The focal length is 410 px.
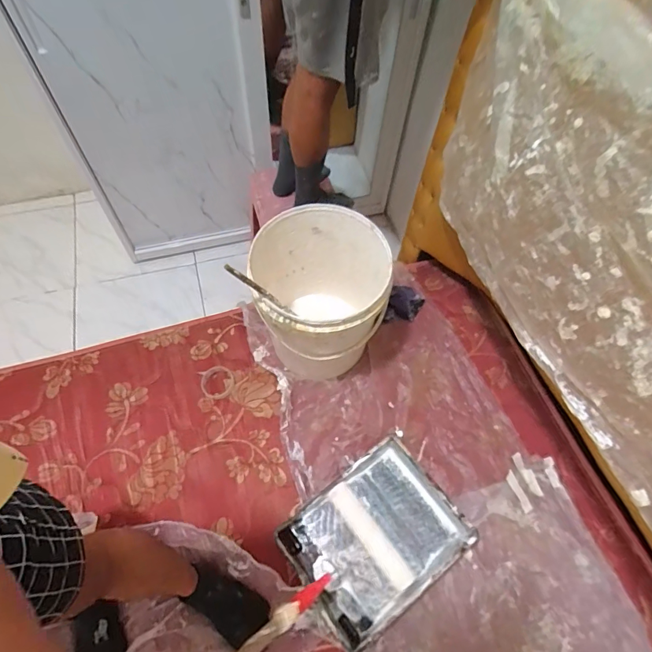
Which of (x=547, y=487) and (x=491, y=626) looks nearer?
(x=491, y=626)

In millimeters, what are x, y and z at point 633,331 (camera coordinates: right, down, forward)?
(448, 8, 599)

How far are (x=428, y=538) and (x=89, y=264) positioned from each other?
5.081 ft

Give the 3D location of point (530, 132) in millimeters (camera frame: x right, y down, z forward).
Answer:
(308, -290, 618)

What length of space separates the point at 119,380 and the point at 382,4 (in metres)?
1.025

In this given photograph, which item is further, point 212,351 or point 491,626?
point 212,351

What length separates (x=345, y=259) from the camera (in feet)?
3.423

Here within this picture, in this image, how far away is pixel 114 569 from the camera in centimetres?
66.0

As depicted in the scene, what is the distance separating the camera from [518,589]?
862 mm

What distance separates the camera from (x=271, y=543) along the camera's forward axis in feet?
3.058

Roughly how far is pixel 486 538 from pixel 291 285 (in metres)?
0.771

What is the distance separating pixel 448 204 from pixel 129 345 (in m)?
0.892

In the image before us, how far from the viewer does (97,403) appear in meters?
1.032

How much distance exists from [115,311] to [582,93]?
157.6 cm

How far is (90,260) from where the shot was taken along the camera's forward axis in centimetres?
164.2

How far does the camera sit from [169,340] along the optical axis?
1126 millimetres

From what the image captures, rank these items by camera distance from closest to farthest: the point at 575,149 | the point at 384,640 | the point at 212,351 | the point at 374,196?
the point at 575,149 → the point at 384,640 → the point at 212,351 → the point at 374,196

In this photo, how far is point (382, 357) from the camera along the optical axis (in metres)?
1.111

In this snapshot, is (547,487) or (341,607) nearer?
(341,607)

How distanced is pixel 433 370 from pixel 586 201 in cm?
57.9

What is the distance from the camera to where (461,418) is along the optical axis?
1.044 meters

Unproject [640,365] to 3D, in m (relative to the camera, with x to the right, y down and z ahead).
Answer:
(0.457, 0.058, 0.598)

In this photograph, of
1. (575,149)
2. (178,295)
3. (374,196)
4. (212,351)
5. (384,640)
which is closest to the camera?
(575,149)
